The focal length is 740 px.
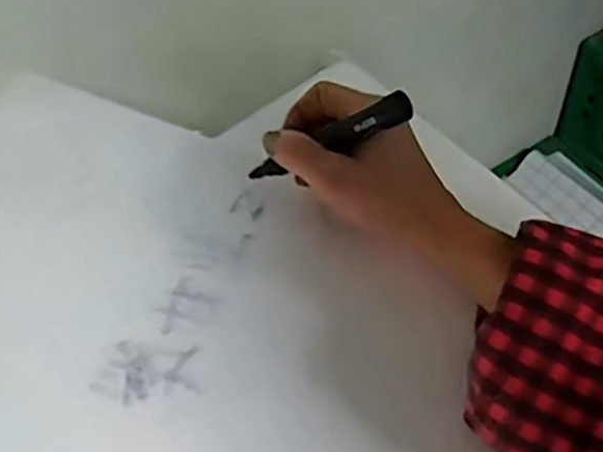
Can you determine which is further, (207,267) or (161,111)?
(161,111)

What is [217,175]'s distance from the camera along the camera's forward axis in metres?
0.49

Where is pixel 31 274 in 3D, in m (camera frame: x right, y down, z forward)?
(-0.157, 0.028, 0.440)

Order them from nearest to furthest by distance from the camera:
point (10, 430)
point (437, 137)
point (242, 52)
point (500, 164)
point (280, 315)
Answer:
point (10, 430) → point (280, 315) → point (437, 137) → point (242, 52) → point (500, 164)

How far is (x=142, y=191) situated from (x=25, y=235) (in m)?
0.07

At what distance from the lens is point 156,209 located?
18.39 inches

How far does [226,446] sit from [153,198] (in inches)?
6.38

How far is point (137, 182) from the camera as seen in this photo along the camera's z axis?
1.557 ft

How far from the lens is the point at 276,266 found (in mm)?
456

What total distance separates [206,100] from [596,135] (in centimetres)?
67.7

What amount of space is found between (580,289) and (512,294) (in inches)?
1.44

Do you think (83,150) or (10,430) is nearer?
(10,430)

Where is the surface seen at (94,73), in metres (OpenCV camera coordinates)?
(-0.156, -0.116, 0.564)

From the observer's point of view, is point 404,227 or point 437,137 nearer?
point 404,227

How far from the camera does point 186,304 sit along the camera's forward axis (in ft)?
1.43

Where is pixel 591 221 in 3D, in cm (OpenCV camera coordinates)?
(41.9, -0.7, 106.5)

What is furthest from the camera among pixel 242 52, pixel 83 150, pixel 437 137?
pixel 242 52

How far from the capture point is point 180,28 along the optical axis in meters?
0.61

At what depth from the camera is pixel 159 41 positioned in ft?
1.97

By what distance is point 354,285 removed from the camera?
451 millimetres

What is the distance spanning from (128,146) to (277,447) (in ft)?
0.71

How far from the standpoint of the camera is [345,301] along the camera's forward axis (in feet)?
1.46

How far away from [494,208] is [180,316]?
0.26m
